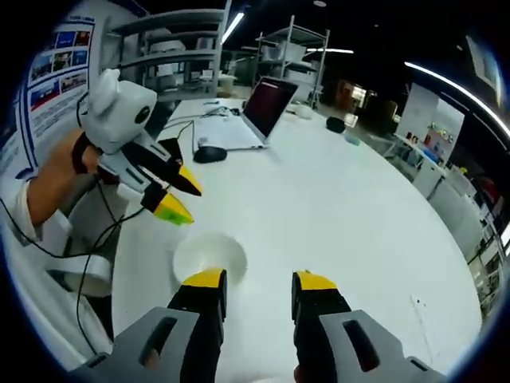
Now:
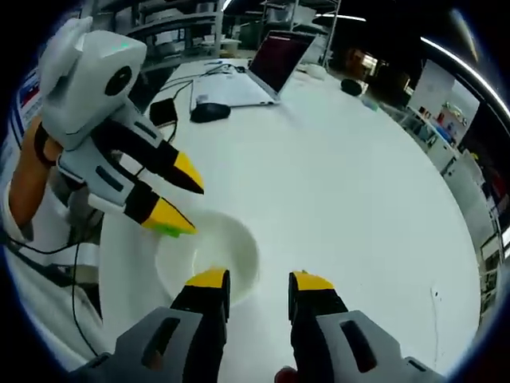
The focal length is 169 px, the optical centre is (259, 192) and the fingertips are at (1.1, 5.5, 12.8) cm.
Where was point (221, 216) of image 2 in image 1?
[219, 234]
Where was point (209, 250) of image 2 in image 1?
[208, 260]
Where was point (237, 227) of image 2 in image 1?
[230, 241]
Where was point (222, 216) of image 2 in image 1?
[220, 234]
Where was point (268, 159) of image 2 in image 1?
[258, 195]
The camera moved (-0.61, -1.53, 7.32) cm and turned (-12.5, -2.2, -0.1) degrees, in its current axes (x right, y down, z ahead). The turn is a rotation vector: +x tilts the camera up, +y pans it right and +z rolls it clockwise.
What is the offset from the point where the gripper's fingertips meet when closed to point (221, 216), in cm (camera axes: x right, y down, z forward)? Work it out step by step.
In image 1: (219, 234)
Lens distortion: too large to triangulate
Depth by eye ≈ 17.0 cm
Right of the camera = (x − centre x) × depth / focal length = (221 − 259) × 17.0 / 169 = -3.8 cm
Down from the camera = (y − centre y) × depth / focal length = (216 − 192) × 17.0 / 169 = 2.4 cm
Offset = (right, down, depth) − fingertips = (-3.8, 2.4, 17.0) − (1.1, 5.5, 12.8) = (-4.9, -3.1, 4.2) cm
Between the fingers? no
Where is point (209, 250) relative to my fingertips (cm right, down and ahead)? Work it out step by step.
In image 1: (208, 260)
Lens distortion: too large to triangulate
Depth by eye ≈ 18.3 cm
Right of the camera ≈ -5.8 cm
Down from the camera ≈ 6.7 cm
Offset = (right, down, depth) − fingertips = (-5.8, 6.7, 18.3) − (1.1, 5.5, 12.8) = (-6.9, 1.2, 5.5) cm
Between the fingers? no
